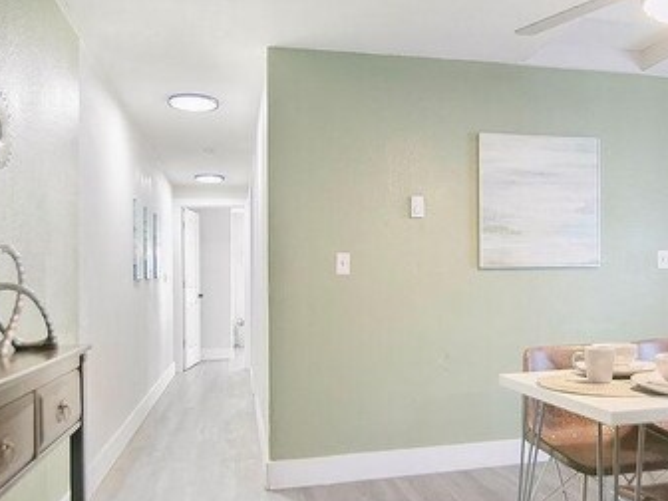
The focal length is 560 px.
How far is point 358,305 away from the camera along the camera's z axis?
3113mm

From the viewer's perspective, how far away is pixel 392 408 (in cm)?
308

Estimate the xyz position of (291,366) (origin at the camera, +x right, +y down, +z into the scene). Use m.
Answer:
(-0.22, 0.64, 3.02)

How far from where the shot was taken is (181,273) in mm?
7172

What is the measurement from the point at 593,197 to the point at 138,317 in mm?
3402

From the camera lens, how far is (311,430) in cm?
300

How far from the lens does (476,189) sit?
328cm

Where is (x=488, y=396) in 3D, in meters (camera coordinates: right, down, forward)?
(0.91, 0.87, 3.17)

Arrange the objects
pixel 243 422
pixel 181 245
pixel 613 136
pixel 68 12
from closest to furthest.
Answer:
1. pixel 68 12
2. pixel 613 136
3. pixel 243 422
4. pixel 181 245

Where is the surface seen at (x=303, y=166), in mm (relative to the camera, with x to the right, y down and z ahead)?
(-154, -447, 3110)

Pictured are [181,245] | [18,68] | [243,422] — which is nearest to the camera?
[18,68]

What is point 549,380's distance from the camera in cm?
156

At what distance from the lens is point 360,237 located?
124 inches

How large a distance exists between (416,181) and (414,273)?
525 millimetres

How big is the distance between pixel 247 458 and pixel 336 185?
173 centimetres

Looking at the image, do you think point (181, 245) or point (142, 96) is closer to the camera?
point (142, 96)

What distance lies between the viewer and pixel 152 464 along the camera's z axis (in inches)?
132

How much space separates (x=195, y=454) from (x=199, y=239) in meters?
5.09

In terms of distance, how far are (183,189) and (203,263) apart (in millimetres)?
1258

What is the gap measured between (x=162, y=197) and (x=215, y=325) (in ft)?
8.55

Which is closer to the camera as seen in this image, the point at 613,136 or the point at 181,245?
the point at 613,136

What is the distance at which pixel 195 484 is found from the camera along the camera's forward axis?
2.99 m

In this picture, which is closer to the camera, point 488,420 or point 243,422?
point 488,420
